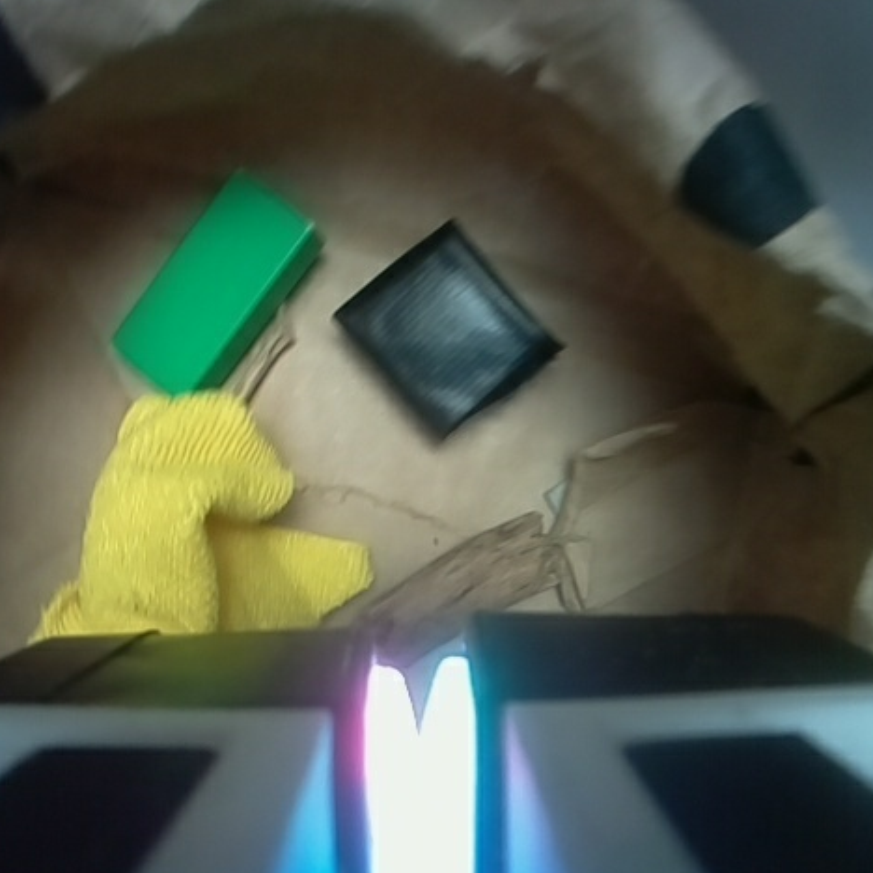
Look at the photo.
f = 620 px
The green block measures 3.2 centimeters across.
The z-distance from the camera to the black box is 16.5 centimeters.
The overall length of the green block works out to 6.2 centimeters.
